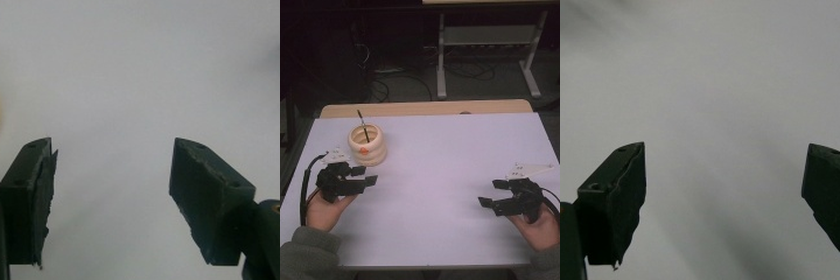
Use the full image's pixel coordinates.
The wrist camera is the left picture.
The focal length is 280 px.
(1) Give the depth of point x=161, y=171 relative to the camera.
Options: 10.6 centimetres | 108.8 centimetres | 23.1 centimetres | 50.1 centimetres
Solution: 23.1 centimetres
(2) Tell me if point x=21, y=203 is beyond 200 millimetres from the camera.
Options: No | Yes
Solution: No
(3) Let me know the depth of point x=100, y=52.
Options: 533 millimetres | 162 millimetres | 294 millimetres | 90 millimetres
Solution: 294 millimetres
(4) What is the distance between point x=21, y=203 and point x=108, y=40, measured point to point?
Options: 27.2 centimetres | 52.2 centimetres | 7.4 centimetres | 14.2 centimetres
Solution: 27.2 centimetres
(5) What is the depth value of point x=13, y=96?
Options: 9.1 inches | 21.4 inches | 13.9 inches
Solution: 9.1 inches
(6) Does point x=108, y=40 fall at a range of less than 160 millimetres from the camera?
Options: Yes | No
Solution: No
